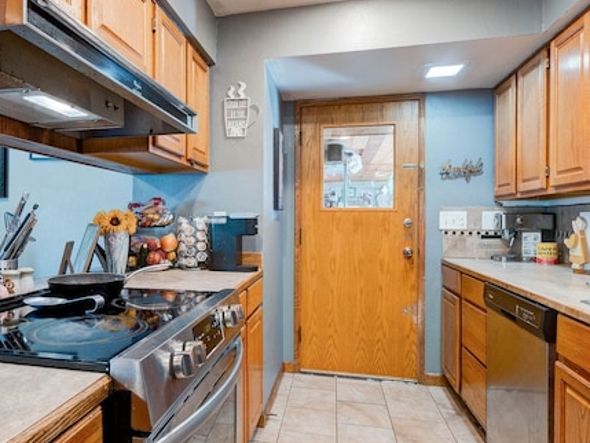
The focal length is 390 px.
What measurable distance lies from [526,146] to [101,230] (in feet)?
7.85

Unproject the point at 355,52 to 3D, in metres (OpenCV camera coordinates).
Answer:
(0.31, -0.93, 2.22)

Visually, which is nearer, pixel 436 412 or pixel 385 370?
pixel 436 412

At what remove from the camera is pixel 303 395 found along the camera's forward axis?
2.61 metres

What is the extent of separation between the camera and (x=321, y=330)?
304 cm

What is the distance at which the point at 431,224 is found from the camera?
298 cm

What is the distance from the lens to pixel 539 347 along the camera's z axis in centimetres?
156

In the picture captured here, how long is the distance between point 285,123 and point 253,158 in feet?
3.14

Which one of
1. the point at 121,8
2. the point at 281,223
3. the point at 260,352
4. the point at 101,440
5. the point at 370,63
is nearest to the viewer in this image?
the point at 101,440

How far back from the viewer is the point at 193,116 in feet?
4.89

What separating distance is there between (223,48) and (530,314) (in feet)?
6.59

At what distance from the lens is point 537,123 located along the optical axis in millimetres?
2356

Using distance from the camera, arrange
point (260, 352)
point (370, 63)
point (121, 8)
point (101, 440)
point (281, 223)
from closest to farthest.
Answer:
1. point (101, 440)
2. point (121, 8)
3. point (260, 352)
4. point (370, 63)
5. point (281, 223)

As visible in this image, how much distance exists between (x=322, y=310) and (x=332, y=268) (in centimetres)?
33

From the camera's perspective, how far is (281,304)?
117 inches

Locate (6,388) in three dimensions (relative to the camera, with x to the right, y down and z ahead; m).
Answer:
(-0.46, 0.26, 0.55)

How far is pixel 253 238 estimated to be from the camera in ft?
7.38

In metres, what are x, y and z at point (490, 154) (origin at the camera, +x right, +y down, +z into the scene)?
(1.33, -0.47, 2.97)

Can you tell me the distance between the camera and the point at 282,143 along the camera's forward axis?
2.92 metres

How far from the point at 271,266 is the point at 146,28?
5.06 ft

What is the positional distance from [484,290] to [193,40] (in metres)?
1.96

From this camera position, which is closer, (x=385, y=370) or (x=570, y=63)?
(x=570, y=63)

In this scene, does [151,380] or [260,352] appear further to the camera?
[260,352]
